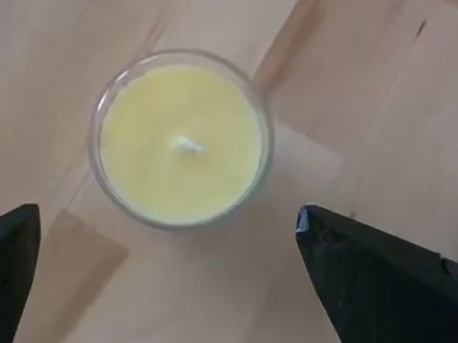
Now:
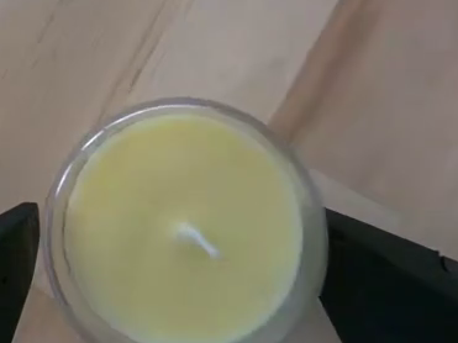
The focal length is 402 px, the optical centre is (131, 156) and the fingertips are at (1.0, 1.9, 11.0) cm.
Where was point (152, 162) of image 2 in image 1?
[162, 96]
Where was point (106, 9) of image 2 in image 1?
[125, 6]
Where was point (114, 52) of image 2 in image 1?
[131, 37]
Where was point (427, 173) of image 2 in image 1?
[361, 126]
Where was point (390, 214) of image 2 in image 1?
[334, 155]
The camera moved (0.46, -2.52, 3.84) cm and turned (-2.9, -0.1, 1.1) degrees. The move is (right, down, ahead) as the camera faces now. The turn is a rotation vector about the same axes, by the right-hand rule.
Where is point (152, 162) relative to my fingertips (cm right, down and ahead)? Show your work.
Same point in image 1: (162, 96)
Lens distortion: small
Without the rotation = (162, 96) rotated by (2.9, 0.1, -1.1) degrees = (162, 74)
Parallax in y = 74 - 162 = -88 px
Pixels from centre = 74 - 156 = -82 px
Depth = (focal length * move down - pixels from centre * move ahead) / parallax = (402 * (-2.52) - (-82) * 3.84) / (-88) = (-1013.04 - (-314.88)) / (-88) = -698.16 / (-88) = 7.9 cm
Right of the camera = (x - centre x) * depth / focal length = (152 - 131) * 7.9 / 402 = 0.4 cm
Down from the camera = (y - centre y) * depth / focal length = (162 - 156) * 7.9 / 402 = 0.1 cm
From the fingertips = (right, down, depth) - fingertips = (0.4, 0.1, 7.9) - (1.0, 1.9, 11.0) = (-0.6, -1.8, -3.1) cm
Would the fingertips close on that exact spot? no
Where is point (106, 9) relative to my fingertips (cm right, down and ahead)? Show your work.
Same point in image 1: (125, 6)
Lens distortion: small
Without the rotation = (125, 6) rotated by (2.9, 0.1, -1.1) degrees = (122, -17)
Parallax in y = -17 - 9 = -26 px
Pixels from centre = -17 - 156 = -173 px
Depth = (focal length * move down - pixels from centre * move ahead) / parallax = (402 * (-2.52) - (-173) * 3.84) / (-26) = (-1013.04 - (-664.32)) / (-26) = -348.72 / (-26) = 13.4 cm
Right of the camera = (x - centre x) * depth / focal length = (106 - 131) * 13.4 / 402 = -0.8 cm
Down from the camera = (y - centre y) * depth / focal length = (9 - 156) * 13.4 / 402 = -4.9 cm
From the fingertips = (right, down, depth) - fingertips = (-0.8, -4.9, 13.4) - (1.0, 1.9, 11.0) = (-1.8, -6.8, 2.4) cm
Would the fingertips close on that exact spot? no
